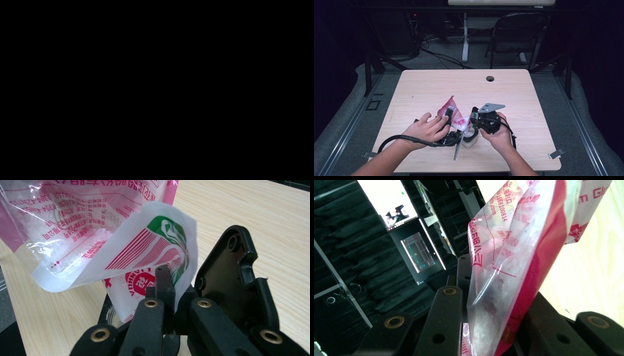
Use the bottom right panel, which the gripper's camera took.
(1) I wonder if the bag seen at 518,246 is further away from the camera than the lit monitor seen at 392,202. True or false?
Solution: false
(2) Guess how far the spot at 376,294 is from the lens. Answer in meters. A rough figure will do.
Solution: Maybe 2.14 m.
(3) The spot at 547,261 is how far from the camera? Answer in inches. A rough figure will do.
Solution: Looks like 2 in.
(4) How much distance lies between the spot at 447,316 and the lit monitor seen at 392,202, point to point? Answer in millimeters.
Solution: Around 1871 mm, point to point.
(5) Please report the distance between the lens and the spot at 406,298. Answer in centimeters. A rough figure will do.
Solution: Estimated at 221 cm.
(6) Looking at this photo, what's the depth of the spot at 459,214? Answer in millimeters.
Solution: Roughly 1937 mm.
